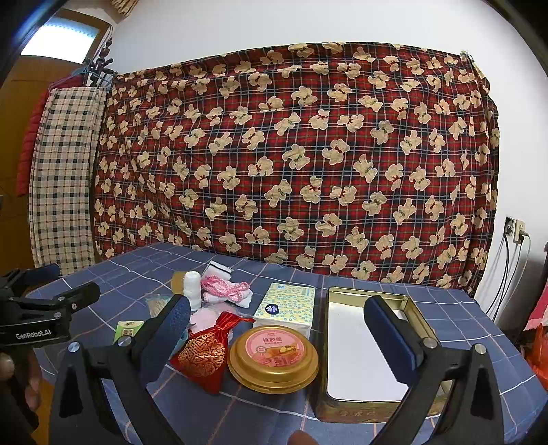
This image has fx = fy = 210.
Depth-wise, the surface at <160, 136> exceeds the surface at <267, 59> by 4.6 inches.
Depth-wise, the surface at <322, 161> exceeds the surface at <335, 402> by 15.0 inches.
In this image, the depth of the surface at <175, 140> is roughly 24.2 inches.
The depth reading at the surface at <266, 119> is 22.0 inches.
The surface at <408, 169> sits 19.9 inches from the camera.
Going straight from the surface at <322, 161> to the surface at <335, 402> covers 21.2 inches.
